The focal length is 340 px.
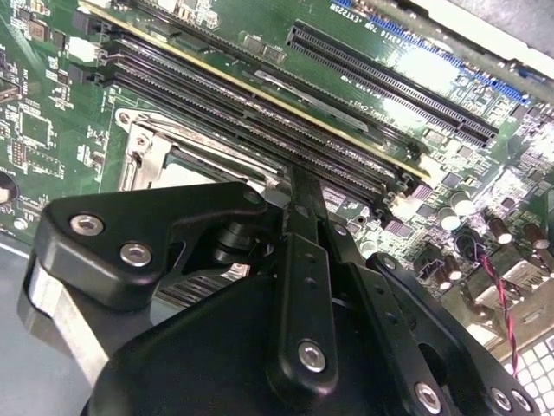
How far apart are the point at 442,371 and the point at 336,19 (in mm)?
125

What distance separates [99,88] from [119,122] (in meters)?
0.02

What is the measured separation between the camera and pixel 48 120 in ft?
0.58

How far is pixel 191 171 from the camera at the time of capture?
16.9cm

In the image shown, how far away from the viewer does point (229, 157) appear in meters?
0.17

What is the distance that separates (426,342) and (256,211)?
0.06 meters

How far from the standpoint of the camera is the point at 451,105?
0.438 ft

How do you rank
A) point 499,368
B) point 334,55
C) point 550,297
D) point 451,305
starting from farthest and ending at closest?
point 451,305 → point 550,297 → point 334,55 → point 499,368

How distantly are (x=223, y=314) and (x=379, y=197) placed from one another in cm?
11.1

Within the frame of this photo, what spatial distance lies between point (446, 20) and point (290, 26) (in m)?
0.08

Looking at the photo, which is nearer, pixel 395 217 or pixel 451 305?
pixel 395 217

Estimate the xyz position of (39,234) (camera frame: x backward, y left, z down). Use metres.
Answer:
(-0.068, 0.048, 0.006)

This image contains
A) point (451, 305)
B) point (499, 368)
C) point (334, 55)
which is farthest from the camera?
point (451, 305)

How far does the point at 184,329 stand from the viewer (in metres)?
0.06

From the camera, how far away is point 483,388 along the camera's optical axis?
78 millimetres

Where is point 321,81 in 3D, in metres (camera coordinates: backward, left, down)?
(-0.144, -0.019, -0.053)

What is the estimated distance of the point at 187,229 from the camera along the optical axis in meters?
0.09

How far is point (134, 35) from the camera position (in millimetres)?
144

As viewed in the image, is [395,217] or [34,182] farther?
[34,182]

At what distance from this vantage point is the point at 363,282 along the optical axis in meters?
0.09

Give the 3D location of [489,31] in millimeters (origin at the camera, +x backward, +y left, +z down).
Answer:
(-66, -42, -34)

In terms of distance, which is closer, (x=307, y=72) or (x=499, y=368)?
(x=499, y=368)

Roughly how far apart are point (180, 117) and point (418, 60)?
0.348 ft
